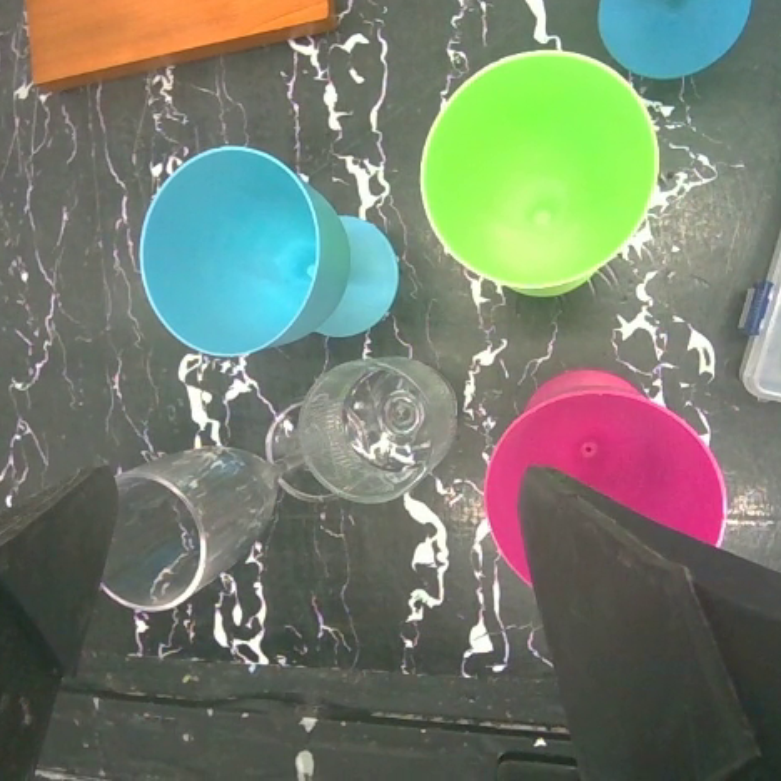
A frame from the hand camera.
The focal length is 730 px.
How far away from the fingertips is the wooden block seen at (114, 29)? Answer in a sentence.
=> Measured from the fingertips, the wooden block seen at (114, 29) is 427 mm away.
